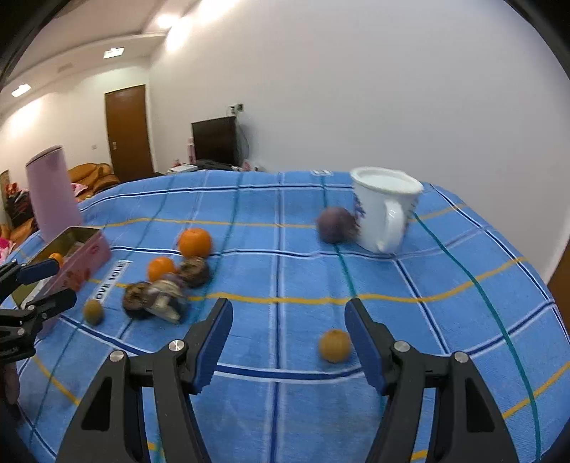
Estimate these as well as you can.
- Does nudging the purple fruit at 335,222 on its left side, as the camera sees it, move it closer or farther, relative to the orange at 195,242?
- farther
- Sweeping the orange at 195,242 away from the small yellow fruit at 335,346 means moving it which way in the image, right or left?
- left
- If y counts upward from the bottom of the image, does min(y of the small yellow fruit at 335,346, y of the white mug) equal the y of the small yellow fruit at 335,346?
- yes
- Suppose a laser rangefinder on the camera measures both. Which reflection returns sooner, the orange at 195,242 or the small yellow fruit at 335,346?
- the small yellow fruit
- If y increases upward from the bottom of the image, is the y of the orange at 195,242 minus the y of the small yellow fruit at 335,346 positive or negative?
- positive
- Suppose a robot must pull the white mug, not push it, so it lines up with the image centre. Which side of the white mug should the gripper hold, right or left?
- left
